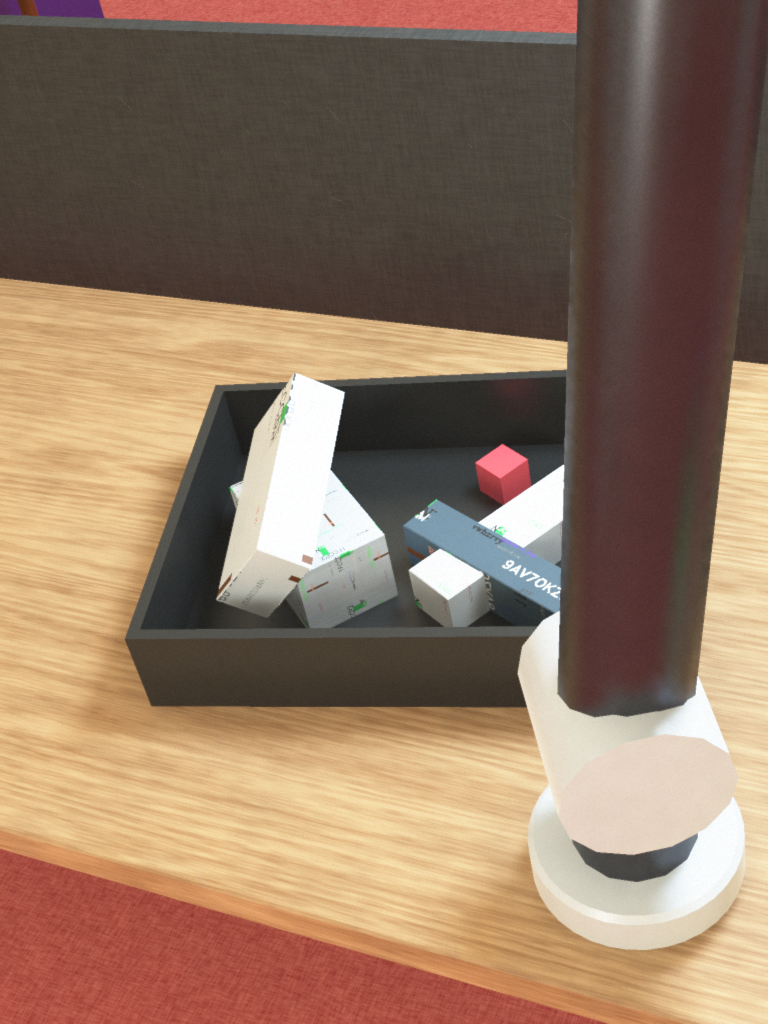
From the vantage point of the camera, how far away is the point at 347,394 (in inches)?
53.37

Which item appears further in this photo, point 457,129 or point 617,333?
point 457,129

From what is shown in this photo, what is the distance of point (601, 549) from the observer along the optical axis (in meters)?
0.813

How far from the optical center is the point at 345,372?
1492 millimetres

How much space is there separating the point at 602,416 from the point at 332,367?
76.2 centimetres

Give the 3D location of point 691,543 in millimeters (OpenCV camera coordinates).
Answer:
(156, 16, 811)

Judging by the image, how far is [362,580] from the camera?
122.8 cm

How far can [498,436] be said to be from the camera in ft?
4.471

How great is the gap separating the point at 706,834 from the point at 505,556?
286 millimetres

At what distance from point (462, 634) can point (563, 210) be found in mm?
527

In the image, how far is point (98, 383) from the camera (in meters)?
1.546

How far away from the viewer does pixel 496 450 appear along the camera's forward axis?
1.319 m

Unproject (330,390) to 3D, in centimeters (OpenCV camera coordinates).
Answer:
(-4.2, -9.5, 124.9)

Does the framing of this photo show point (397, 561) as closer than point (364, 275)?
Yes

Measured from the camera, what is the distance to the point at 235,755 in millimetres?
1164

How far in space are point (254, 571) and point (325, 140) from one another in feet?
1.769

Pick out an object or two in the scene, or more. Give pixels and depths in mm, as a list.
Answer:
- cube [503, 474]: 1295 mm

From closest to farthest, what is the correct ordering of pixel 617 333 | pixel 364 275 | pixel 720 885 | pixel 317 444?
1. pixel 617 333
2. pixel 720 885
3. pixel 317 444
4. pixel 364 275
